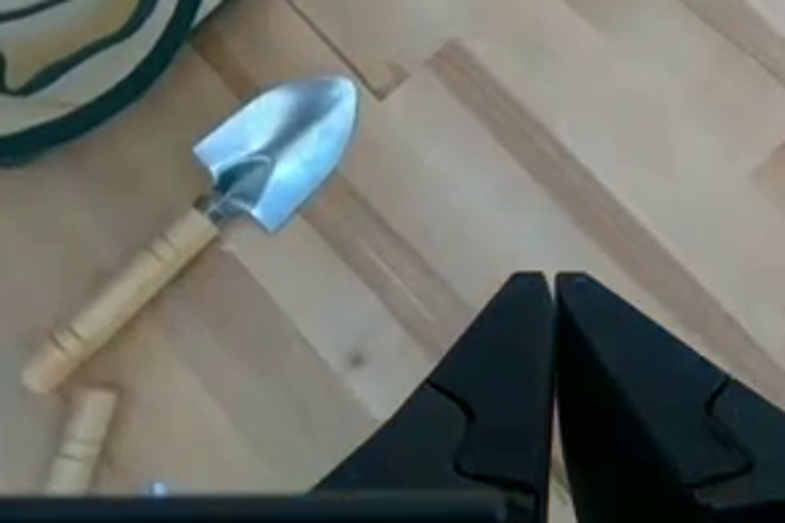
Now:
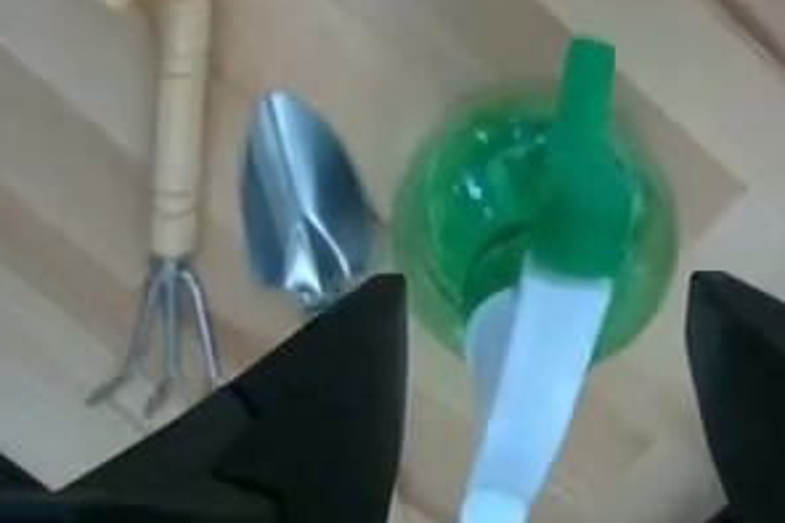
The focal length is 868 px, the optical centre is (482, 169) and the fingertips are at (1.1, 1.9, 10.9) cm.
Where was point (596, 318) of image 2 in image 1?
out of view
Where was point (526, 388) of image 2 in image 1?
out of view
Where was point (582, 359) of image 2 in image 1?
out of view
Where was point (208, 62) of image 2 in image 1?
[102, 448]
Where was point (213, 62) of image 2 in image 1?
[106, 448]
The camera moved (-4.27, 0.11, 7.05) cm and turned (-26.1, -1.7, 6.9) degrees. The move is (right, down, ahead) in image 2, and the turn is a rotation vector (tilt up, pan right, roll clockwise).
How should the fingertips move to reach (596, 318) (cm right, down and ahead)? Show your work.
Same point in image 1: out of view, so can't triangulate
Depth by eye ~ 16.1 cm
Right of the camera = (x - centre x) * depth / focal length = (596 - 482) * 16.1 / 868 = 2.1 cm
Down from the camera = (y - centre y) * depth / focal length = (318 - 169) * 16.1 / 868 = 2.8 cm
Offset = (right, down, depth) - fingertips = (2.1, 2.8, 16.1) - (1.1, 1.9, 10.9) = (1.0, 0.9, 5.2) cm
Between the fingers? no
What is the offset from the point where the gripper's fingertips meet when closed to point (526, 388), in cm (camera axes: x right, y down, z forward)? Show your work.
Same point in image 1: out of view, so can't triangulate
Depth by eye ~ 16.7 cm
Right of the camera = (x - centre x) * depth / focal length = (526 - 482) * 16.7 / 868 = 0.8 cm
Down from the camera = (y - centre y) * depth / focal length = (388 - 169) * 16.7 / 868 = 4.2 cm
Offset = (right, down, depth) - fingertips = (0.8, 4.2, 16.7) - (1.1, 1.9, 10.9) = (-0.3, 2.3, 5.8) cm
Between the fingers? no
